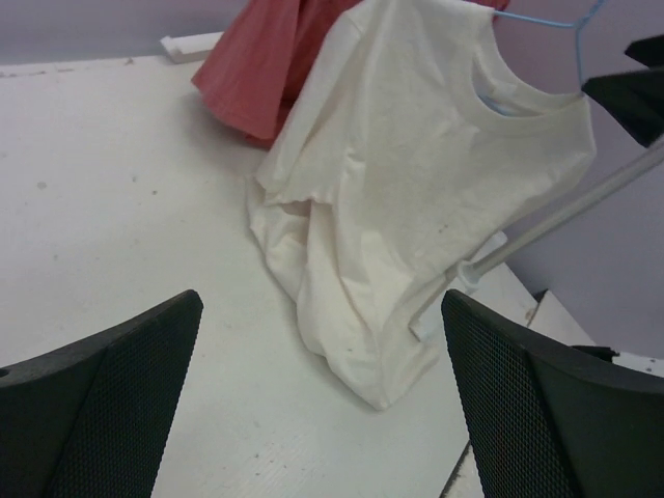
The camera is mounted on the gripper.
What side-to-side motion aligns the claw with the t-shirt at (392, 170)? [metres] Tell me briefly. From here, 0.079 m right.
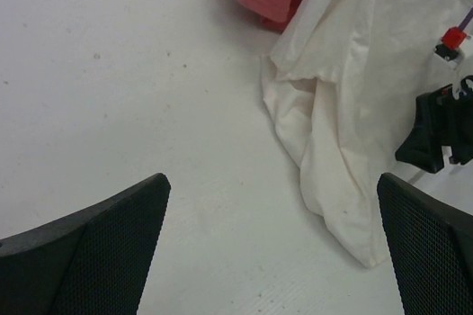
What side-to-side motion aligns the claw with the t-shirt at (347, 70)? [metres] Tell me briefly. From here, 0.088 m right.
